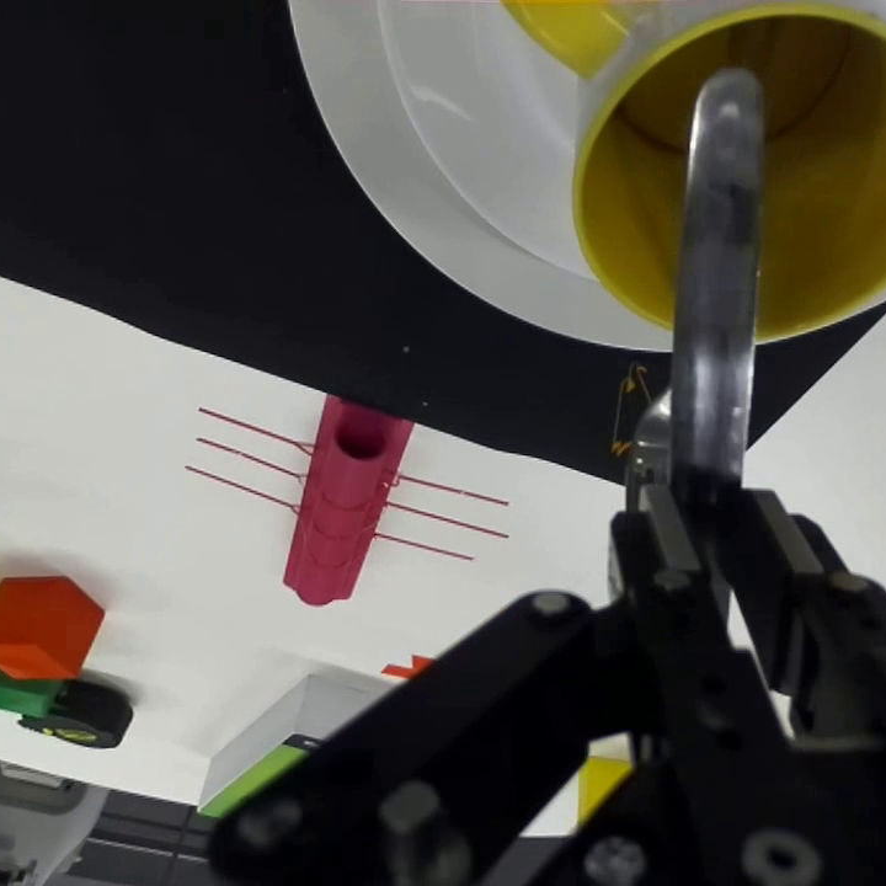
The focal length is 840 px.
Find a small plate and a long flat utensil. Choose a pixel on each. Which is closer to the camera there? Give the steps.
Small plate: pixel (473, 135), depth: about 27.2 cm
Long flat utensil: pixel (719, 271), depth: about 15.8 cm
Depths: 15.8 < 27.2
Answer: long flat utensil
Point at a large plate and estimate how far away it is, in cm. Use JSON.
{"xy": [351, 86], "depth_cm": 26.3}
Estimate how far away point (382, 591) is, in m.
0.551
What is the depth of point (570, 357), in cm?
37.6
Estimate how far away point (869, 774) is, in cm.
9.2
